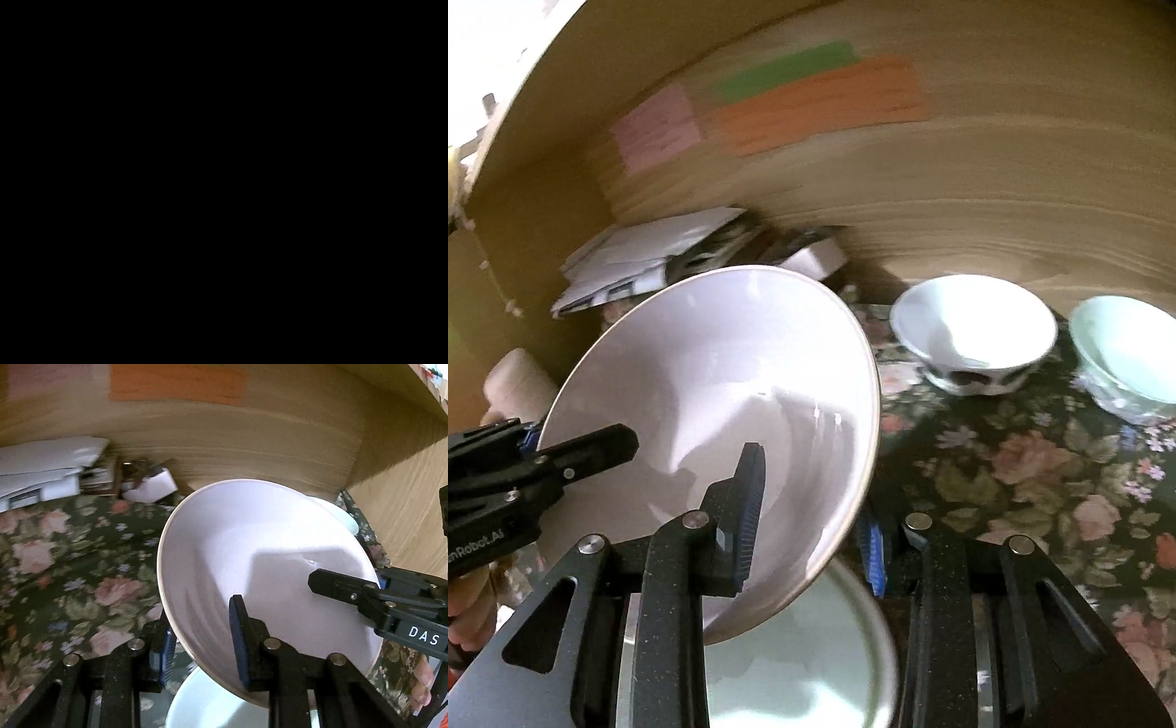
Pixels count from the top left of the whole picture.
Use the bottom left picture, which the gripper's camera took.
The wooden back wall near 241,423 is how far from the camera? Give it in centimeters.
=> Approximately 32.6 cm
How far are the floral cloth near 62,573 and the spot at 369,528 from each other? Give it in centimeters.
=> Approximately 57.0 cm
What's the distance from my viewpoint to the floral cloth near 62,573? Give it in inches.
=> Approximately 9.3 in
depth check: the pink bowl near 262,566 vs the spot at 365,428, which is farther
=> The spot at 365,428
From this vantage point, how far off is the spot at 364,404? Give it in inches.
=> Approximately 13.2 in
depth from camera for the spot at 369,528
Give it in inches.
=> Approximately 16.0 in
